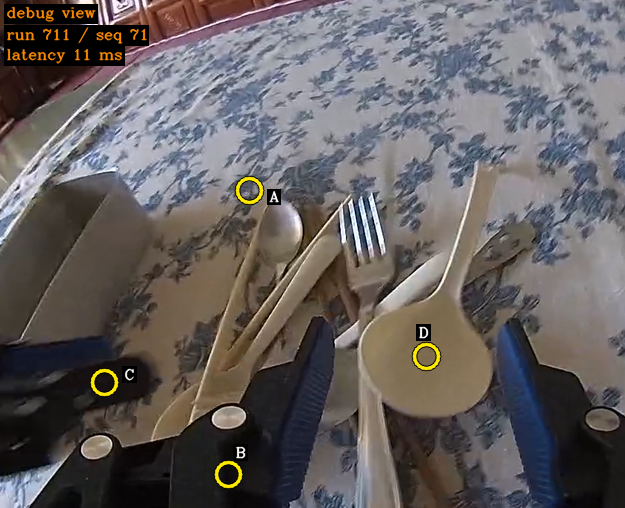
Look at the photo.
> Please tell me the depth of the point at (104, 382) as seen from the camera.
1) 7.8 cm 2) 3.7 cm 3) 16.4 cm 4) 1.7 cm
3
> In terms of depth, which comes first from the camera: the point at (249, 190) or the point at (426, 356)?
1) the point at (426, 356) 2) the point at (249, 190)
1
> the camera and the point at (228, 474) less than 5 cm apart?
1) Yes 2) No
2
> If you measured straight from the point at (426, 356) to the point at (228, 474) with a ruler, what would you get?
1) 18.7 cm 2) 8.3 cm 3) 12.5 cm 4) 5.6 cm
3
